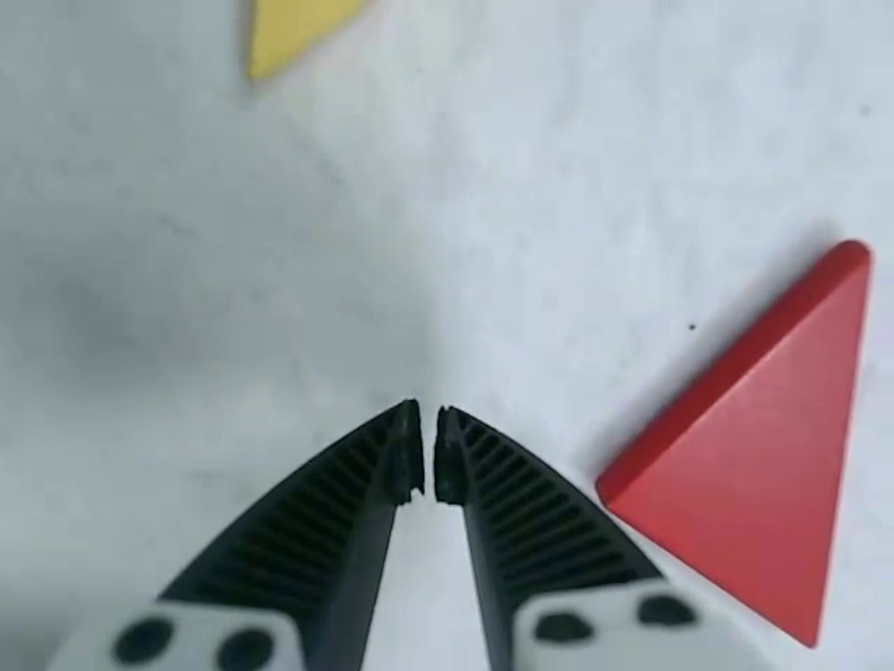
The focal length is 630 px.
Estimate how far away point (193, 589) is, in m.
0.083
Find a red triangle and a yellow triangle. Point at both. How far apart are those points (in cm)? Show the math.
Red triangle: at (755, 477), depth ~ 12.2 cm
Yellow triangle: at (295, 28), depth ~ 9.4 cm
Difference in the image plane ~ 10.9 cm
Depth difference = 12.2 - 9.4 = 2.8 cm
Distance = sqrt(difference in the image plane**2 + depth difference**2) = sqrt(10.9**2 + 2.8**2) = 11.3 cm
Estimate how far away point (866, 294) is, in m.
0.108
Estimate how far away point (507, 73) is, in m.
0.102
